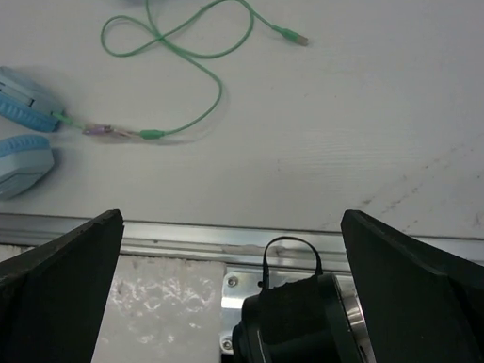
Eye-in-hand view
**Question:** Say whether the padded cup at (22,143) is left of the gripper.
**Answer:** yes

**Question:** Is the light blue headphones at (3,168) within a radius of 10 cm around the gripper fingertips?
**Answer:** no

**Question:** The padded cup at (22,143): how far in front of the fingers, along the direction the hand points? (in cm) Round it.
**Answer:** 21 cm

